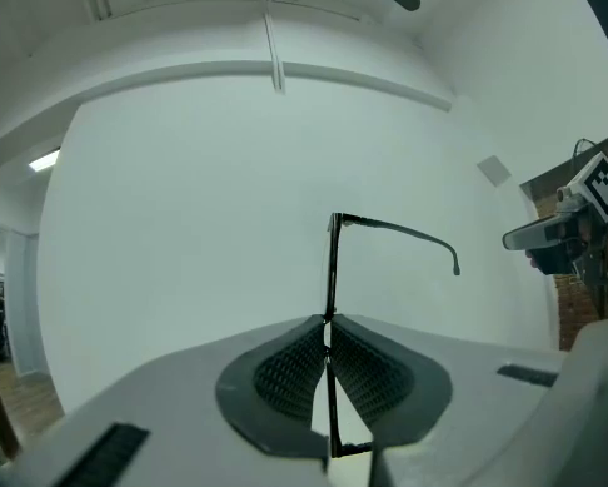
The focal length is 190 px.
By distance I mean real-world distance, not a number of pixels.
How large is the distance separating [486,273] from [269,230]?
106.5cm

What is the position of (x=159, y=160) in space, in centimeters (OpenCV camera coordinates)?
(-49.3, -26.2, 52.2)

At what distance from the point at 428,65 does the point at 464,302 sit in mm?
1888

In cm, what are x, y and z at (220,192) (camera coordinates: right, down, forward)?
(-25.9, -15.4, 54.9)

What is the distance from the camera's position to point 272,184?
0.586 metres

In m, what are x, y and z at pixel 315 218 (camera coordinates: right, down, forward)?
(0.037, -0.080, 0.595)

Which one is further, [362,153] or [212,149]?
[362,153]

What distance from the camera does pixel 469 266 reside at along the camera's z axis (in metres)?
0.701

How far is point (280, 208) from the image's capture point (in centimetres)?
57.7

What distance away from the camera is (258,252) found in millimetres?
540

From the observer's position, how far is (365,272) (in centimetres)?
59.2

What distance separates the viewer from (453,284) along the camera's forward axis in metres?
0.660

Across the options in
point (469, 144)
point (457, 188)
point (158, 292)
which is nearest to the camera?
point (158, 292)

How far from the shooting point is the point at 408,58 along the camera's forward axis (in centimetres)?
93.8

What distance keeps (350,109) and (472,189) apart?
84.3cm

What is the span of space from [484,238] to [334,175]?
0.916 metres

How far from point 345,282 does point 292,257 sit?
0.183m

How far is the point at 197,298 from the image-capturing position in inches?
19.02

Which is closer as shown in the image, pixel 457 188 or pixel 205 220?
pixel 205 220

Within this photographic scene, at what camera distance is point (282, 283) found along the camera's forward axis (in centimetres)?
53.7

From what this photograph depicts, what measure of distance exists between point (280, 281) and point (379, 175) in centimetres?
54.6

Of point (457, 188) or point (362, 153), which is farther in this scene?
point (457, 188)

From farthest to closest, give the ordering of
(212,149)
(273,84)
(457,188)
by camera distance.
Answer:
1. (457,188)
2. (273,84)
3. (212,149)
